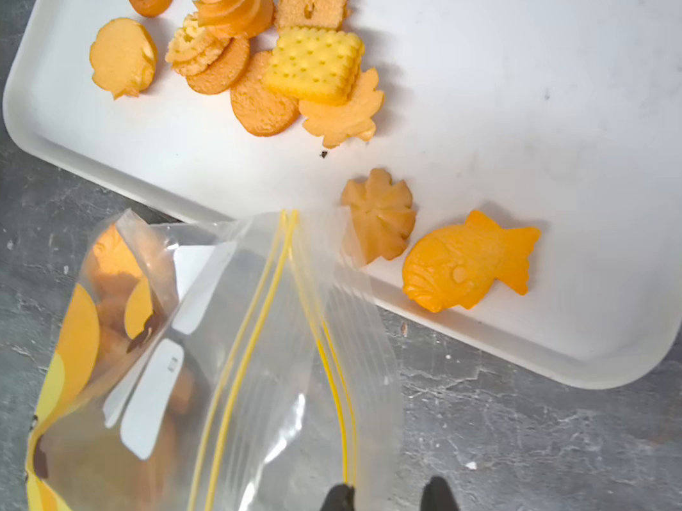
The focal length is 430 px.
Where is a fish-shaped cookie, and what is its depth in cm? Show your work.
Location: (475, 252)
Edge pixels: (402, 277), (535, 243)
Apparent span = sqrt((535 - 402)**2 + (277 - 243)**2) = 137 px
Real span ~ 6.1 cm
Depth = focal length * real span / apparent span = 430 * 6.1 / 137 = 19.1 cm
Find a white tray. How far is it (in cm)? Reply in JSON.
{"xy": [573, 34], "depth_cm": 20.5}
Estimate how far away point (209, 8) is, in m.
0.219
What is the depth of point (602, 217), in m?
0.196
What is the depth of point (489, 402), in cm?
20.3
